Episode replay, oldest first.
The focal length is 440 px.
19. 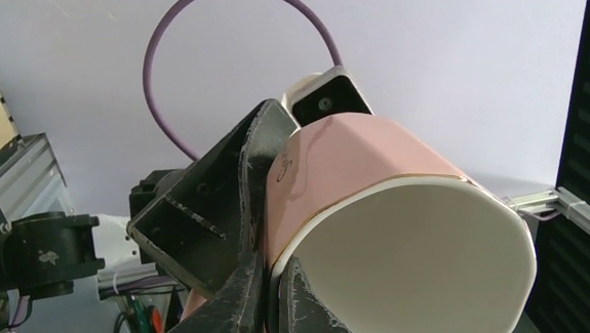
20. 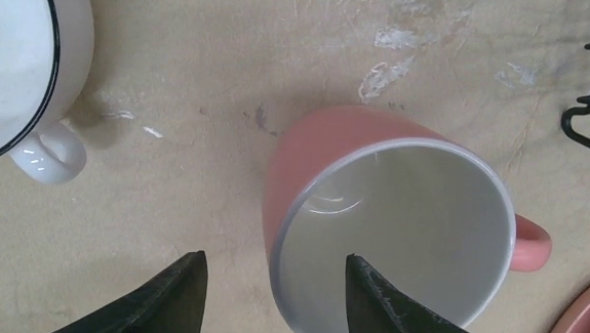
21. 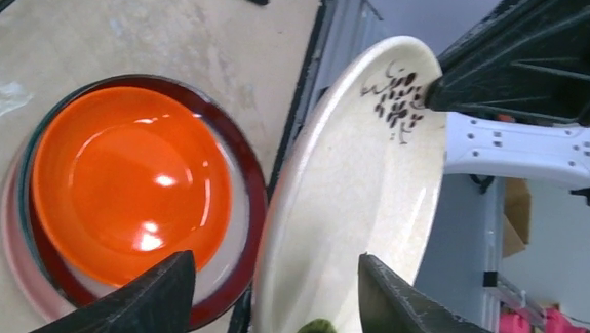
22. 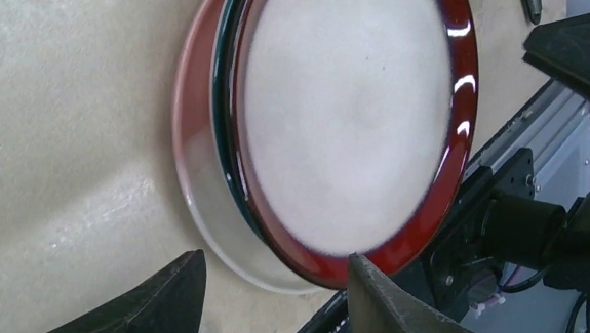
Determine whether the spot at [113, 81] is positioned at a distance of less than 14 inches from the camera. Yes
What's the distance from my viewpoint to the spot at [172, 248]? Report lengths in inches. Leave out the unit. 8.6
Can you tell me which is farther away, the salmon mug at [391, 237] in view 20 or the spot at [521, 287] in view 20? spot at [521, 287] in view 20
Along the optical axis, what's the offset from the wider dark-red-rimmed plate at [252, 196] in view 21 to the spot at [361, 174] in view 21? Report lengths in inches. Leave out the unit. -9.2
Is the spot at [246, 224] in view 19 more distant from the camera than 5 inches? Yes
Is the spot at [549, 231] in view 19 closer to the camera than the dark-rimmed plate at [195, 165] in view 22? No
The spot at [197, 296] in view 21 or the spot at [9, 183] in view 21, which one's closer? spot at [9, 183] in view 21
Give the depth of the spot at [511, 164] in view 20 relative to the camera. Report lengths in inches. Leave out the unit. 10.0
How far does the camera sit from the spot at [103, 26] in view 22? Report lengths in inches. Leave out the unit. 7.2
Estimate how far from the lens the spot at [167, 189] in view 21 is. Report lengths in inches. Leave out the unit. 13.8
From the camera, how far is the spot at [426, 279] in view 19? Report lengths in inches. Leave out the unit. 6.6
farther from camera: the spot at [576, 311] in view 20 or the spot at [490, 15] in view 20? spot at [576, 311] in view 20
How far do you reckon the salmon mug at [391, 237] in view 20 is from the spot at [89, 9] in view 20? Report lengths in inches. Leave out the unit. 6.6
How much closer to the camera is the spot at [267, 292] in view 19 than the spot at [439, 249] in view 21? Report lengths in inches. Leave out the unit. 24.2
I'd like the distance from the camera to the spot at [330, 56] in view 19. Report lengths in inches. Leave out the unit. 28.7
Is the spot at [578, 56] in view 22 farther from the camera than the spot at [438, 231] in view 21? No
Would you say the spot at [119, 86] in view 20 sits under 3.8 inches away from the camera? No
